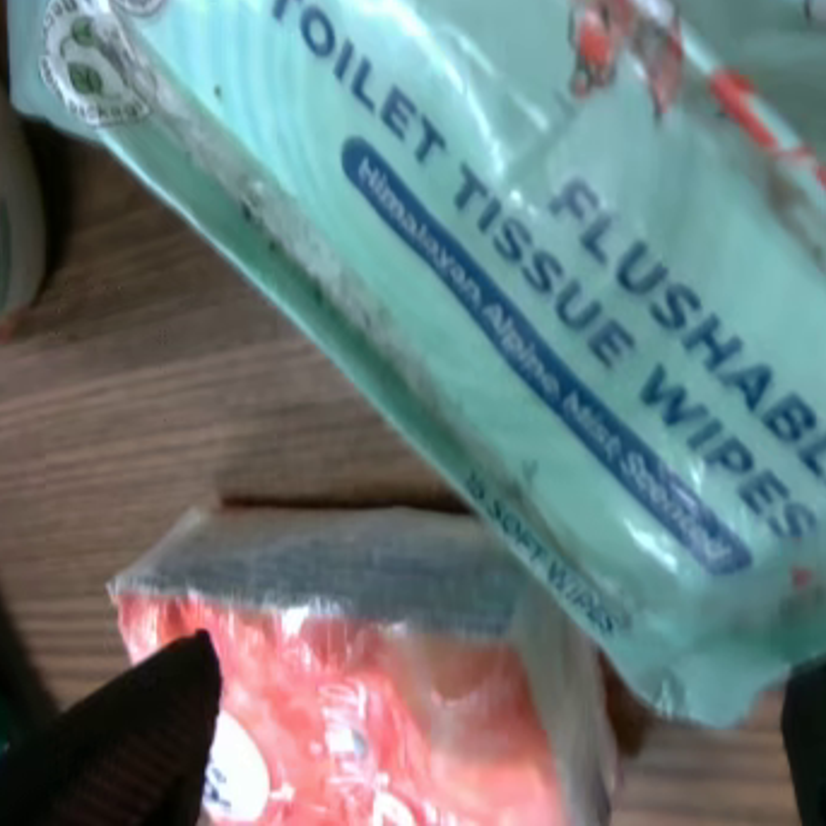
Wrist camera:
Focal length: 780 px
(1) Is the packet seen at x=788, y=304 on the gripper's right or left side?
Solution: right
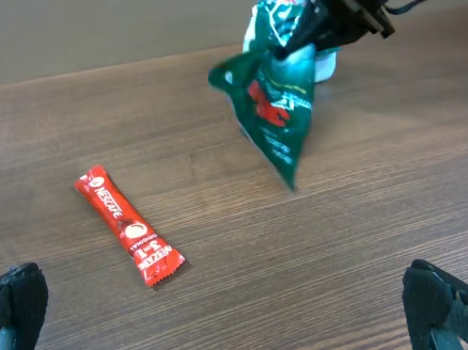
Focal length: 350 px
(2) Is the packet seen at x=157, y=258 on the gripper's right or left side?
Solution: left
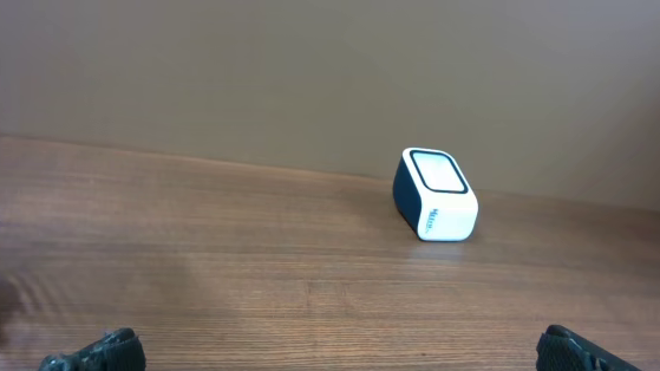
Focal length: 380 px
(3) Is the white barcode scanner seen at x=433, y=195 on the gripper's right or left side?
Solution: right
